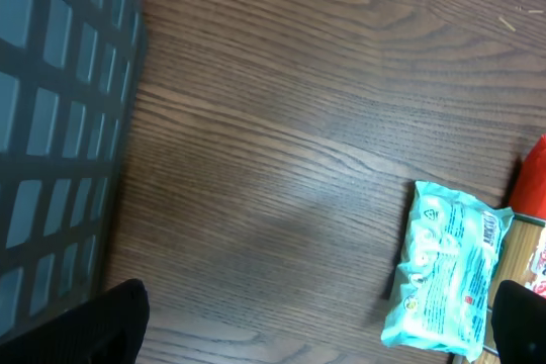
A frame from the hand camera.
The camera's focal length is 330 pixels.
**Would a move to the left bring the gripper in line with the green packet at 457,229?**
no

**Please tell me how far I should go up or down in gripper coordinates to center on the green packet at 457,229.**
down: 6.9 centimetres

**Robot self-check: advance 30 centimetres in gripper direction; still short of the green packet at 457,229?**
no

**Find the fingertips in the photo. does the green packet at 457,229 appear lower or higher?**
higher

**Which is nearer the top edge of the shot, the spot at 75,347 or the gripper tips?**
the gripper tips

